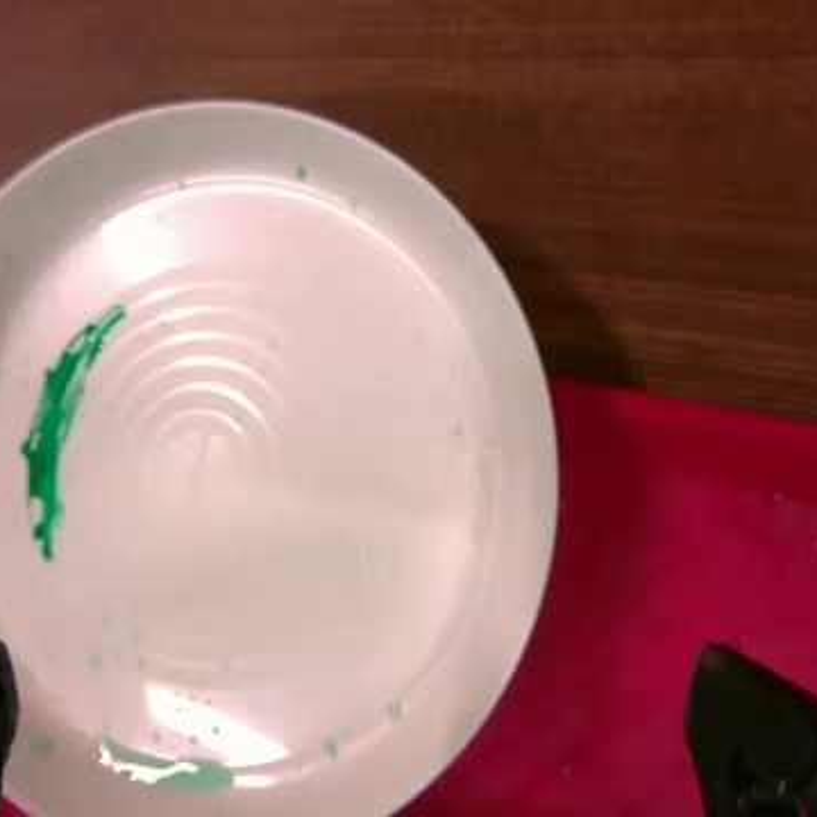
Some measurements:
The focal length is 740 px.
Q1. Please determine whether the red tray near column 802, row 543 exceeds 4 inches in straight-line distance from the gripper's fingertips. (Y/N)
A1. Y

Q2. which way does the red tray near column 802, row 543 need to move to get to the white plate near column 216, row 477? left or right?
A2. left

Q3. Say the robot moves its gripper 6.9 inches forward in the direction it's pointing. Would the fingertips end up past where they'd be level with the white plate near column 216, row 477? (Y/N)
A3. Y

